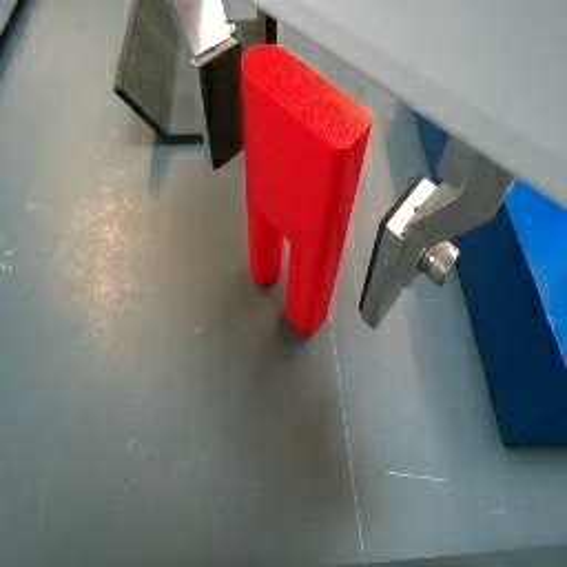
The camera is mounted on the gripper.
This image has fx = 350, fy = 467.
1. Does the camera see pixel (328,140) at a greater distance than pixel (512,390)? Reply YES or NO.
NO
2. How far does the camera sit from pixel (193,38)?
14.0 centimeters
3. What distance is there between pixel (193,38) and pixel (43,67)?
22.7 centimeters
